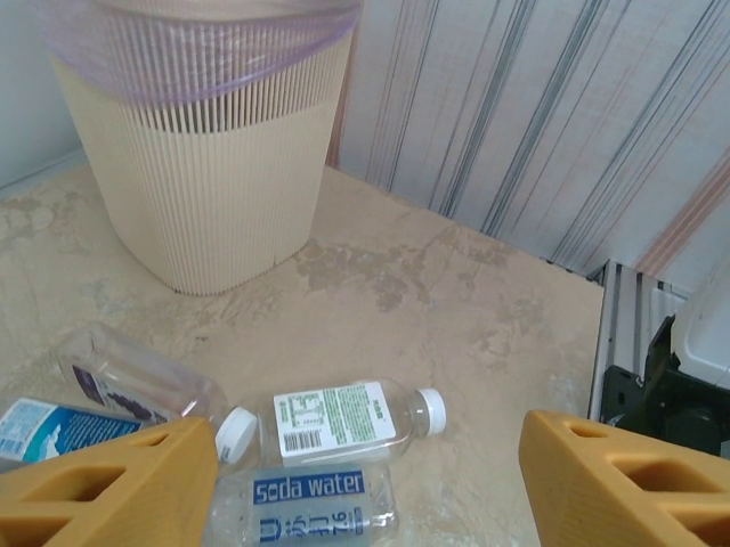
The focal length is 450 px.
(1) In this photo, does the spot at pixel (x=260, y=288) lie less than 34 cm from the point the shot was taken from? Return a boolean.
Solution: False
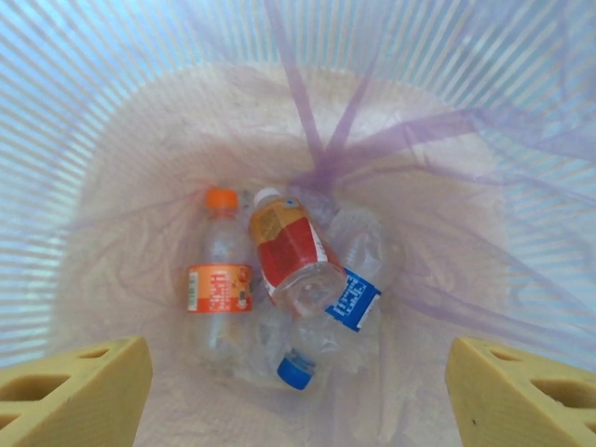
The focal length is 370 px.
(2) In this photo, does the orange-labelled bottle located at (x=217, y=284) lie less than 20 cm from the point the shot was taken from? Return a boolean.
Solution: False
